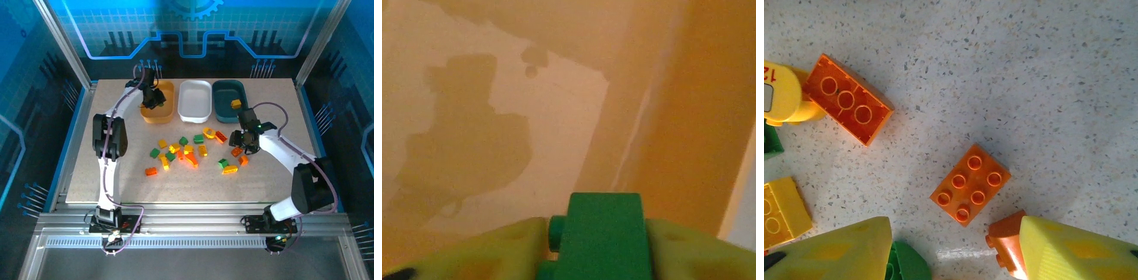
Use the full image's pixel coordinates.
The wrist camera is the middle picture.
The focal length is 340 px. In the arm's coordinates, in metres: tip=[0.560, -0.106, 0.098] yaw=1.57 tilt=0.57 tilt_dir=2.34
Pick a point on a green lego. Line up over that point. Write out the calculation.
Green lego: pixel (599, 250)
Spot straight below the gripper: (595, 234)
Gap right in the image ≈ -0.006 m
Gap up in the image ≈ 0.004 m
Image right, in the arm's axes = (cos(yaw), sin(yaw)) = (cos(1.57), sin(1.57)) = (0.001, 1.000)
Image up, in the arm's axes = (-sin(yaw), cos(yaw)) = (-1.000, 0.001)
Move = gap right × image right + gap up × image up = -0.006 × (0.001, 1.000) + 0.004 × (-1.000, 0.001) = (-0.004, -0.006) m
New position = tip + move = (0.560, -0.106) + (-0.004, -0.006) = (0.556, -0.112) m
Length of the move = √((-0.004)² + (-0.006)²) = 0.007 m
Lined up before moving (within 0.02 m)? 0.007 < 0.02, so yes
